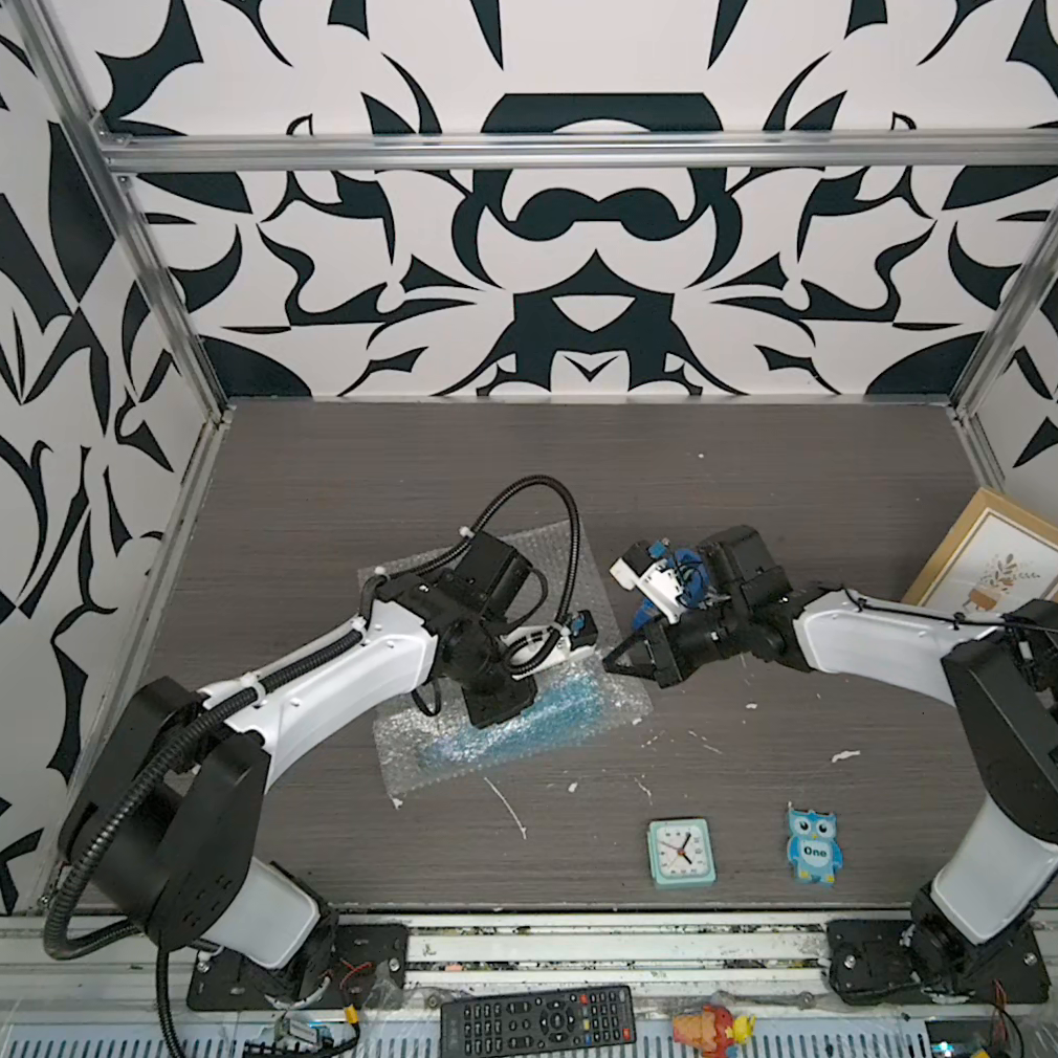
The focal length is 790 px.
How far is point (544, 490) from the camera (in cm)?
75.6
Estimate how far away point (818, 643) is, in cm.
66.7
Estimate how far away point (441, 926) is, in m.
0.783
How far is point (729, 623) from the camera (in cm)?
78.8
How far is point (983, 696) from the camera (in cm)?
49.1
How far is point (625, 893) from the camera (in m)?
0.803
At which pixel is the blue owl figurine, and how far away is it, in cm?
(814, 849), 81.1 cm
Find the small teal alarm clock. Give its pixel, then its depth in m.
(680, 845), 0.806 m
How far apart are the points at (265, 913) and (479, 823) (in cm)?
30.0
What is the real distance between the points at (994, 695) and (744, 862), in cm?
42.8
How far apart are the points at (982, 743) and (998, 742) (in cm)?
1.7
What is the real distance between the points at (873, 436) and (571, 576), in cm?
68.0
